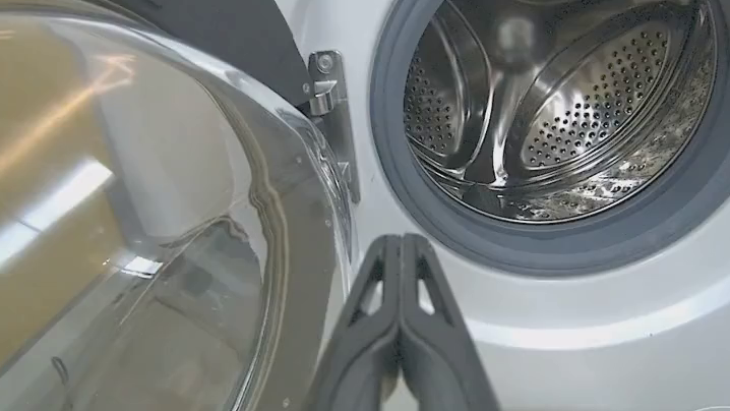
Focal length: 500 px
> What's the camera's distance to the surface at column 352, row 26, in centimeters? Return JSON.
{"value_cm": 40.6}
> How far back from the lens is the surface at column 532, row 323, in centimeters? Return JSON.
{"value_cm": 51.0}
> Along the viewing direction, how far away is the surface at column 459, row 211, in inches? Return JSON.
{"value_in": 19.1}
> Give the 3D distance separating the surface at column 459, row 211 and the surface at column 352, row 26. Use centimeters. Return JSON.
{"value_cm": 19.8}
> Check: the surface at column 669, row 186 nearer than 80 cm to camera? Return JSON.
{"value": true}
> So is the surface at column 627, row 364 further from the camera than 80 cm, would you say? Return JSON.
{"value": false}
